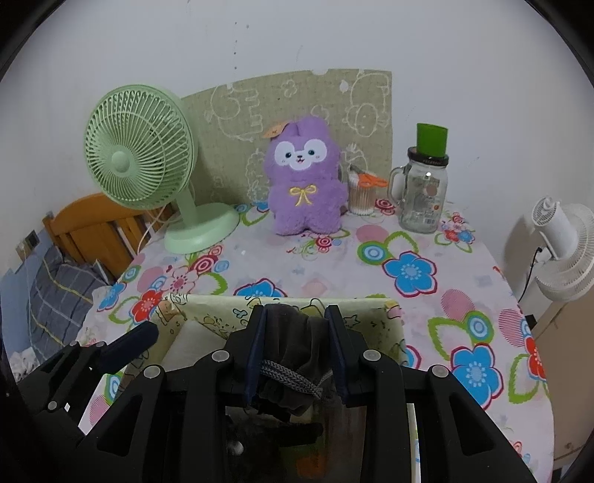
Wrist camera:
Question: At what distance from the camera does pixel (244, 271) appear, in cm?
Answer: 34.4

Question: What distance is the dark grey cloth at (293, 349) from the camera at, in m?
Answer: 0.107

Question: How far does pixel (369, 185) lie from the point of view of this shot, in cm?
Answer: 35.3

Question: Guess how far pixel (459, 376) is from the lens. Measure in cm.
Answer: 16.9

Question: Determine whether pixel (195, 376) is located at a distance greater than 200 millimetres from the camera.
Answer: no

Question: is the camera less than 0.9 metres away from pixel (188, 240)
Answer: yes

